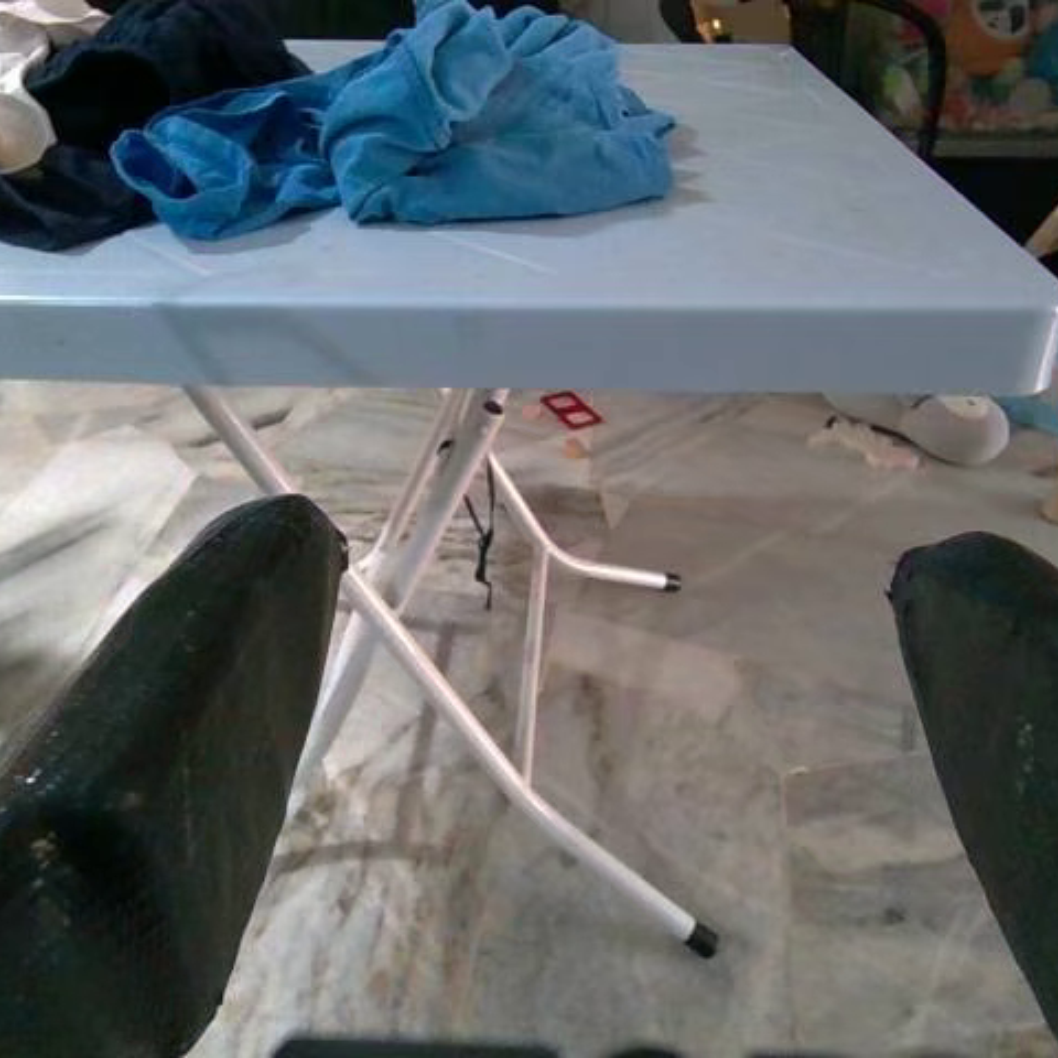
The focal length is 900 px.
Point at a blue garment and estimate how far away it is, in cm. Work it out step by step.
Pixel: (486, 115)
Opposite edges: (127, 133), (637, 99)
Size in pixels = √((637 - 127)² + (133 - 99)²) = 511 px
Real size ≈ 26.4 cm
Depth = focal length × real size / size in pixels = 900 × 26.4 / 511 = 46.5 cm
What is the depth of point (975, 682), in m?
0.084
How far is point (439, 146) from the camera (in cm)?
42.4
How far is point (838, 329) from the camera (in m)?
0.367
